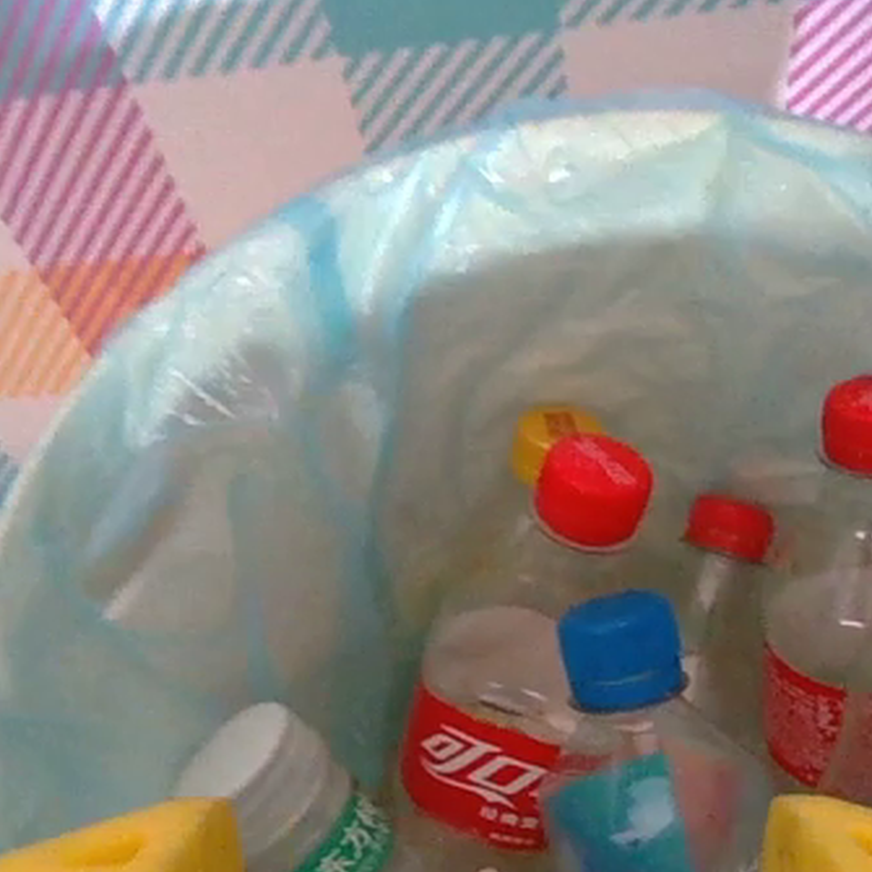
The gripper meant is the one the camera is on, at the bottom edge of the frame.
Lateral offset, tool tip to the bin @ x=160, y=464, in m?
left: 0.084m

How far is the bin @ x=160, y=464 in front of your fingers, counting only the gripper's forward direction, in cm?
around 16.2cm

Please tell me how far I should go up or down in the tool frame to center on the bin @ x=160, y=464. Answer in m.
down: 0.040m

